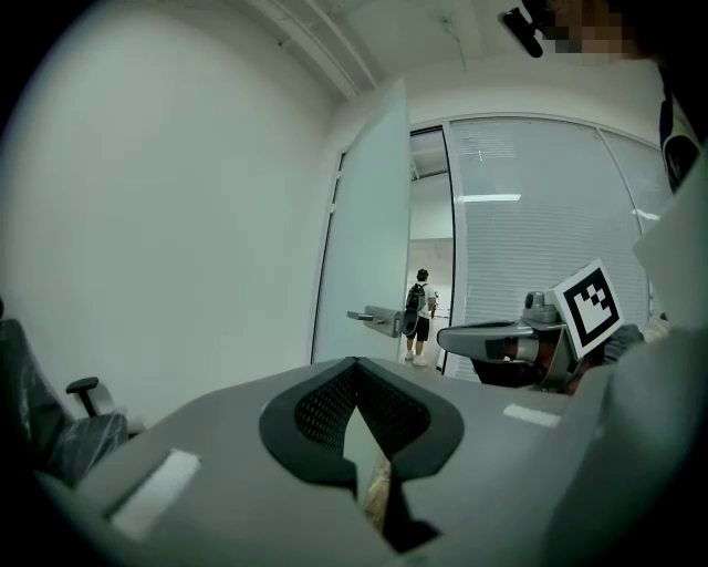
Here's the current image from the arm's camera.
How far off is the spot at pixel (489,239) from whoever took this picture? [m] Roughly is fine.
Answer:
0.68 m
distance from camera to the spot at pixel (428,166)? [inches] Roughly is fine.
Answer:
35 in
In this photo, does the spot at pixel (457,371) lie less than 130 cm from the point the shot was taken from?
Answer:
Yep
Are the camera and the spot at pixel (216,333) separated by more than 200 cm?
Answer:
Nope
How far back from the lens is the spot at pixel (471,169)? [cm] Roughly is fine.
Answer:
73 cm
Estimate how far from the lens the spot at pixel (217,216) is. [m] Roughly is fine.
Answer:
0.75 m
